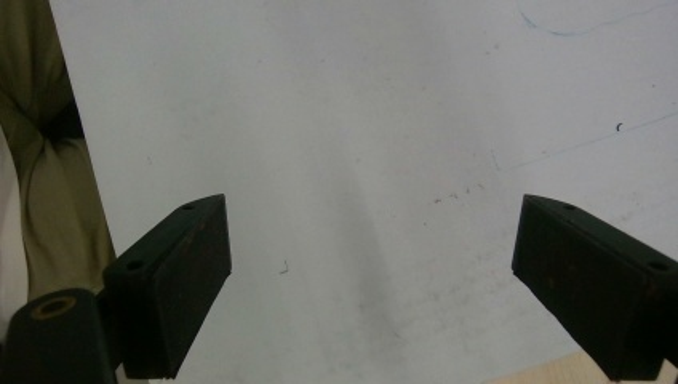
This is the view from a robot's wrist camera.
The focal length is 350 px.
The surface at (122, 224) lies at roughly 219 mm from the camera.
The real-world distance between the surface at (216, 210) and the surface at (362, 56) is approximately 176 mm.
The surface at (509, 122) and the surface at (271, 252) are 174 mm apart.
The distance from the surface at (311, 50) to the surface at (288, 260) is 137 mm.
